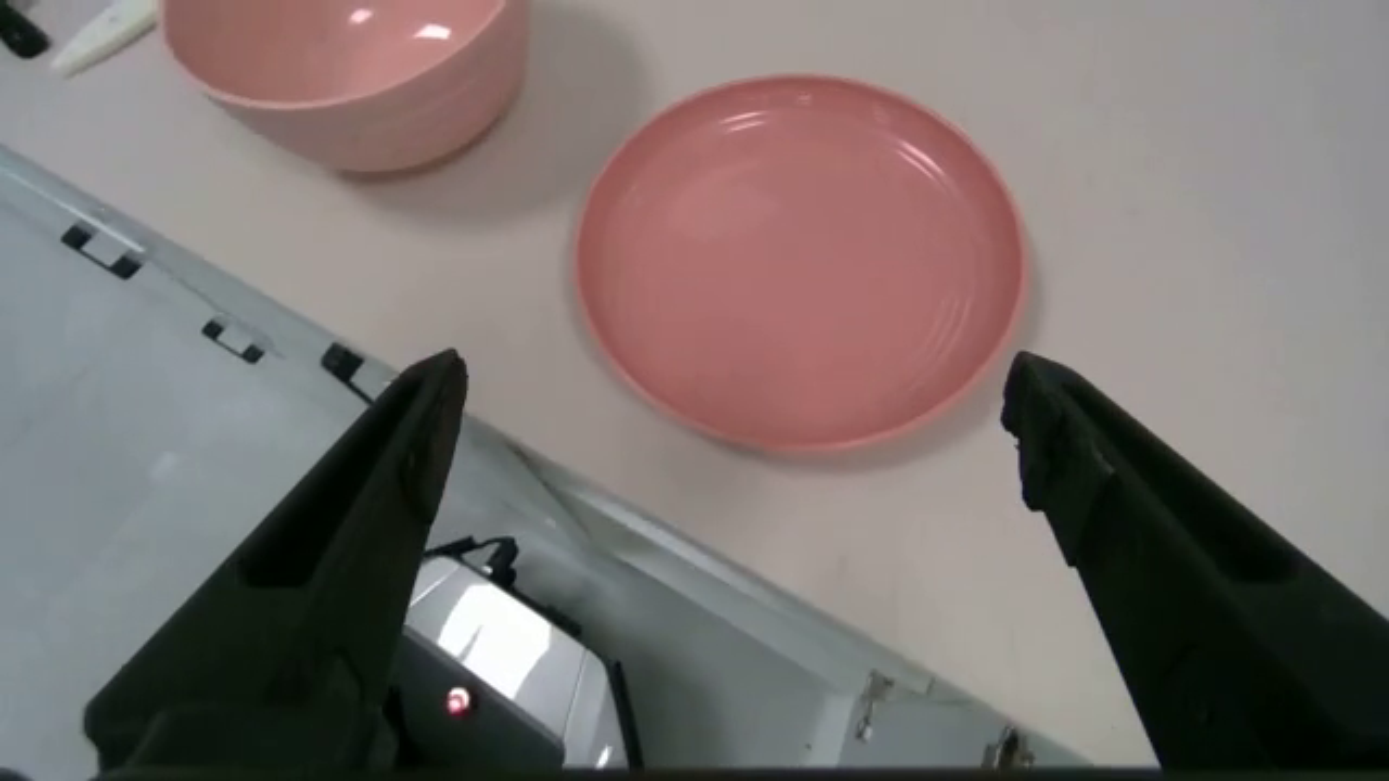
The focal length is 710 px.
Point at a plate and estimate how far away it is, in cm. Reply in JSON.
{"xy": [801, 259], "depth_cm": 28.7}
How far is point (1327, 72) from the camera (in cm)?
30.2
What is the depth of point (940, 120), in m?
0.287
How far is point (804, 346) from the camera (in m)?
0.274
